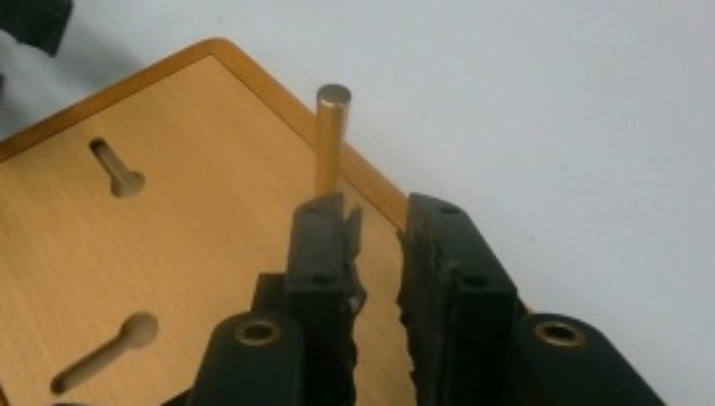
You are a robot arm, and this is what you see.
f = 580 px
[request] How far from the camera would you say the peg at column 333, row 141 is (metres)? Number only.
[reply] 0.127
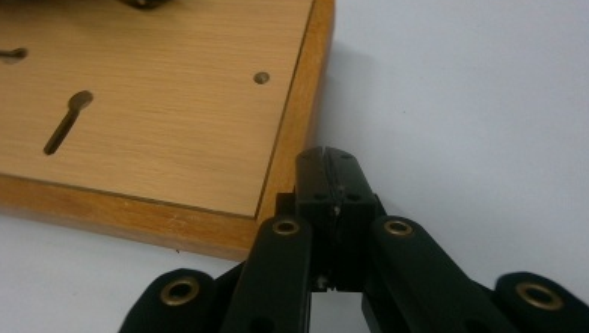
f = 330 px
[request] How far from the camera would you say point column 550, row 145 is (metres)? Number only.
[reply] 0.139
